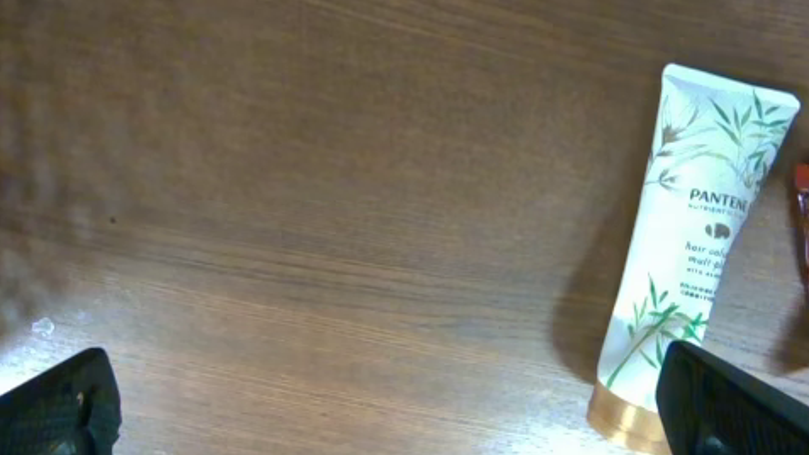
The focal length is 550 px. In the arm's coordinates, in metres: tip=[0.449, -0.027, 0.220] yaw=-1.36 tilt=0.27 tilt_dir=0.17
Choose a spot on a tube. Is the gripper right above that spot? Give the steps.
Tube: pixel (723, 117)
Going straight down, the gripper lands at: (386, 164)
Gap right in the image ≈ 0.183 m
Gap up in the image ≈ 0.029 m
Image right, in the arm's axes = (cos(yaw), sin(yaw)) = (cos(-1.36), sin(-1.36)) = (0.209, -0.978)
Image up, in the arm's axes = (-sin(yaw), cos(yaw)) = (0.978, 0.209)
Move = gap right · image right + gap up · image up = 0.183 · (0.209, -0.978) + 0.029 · (0.978, 0.209) = (0.067, -0.173) m
New position = tip + move = (0.449, -0.027) + (0.067, -0.173) = (0.516, -0.200) m
Distance to move = √(0.067² + (-0.173)²) = 0.186 m
Lined up (within 0.02 m)? 0.186 ≥ 0.02, so no
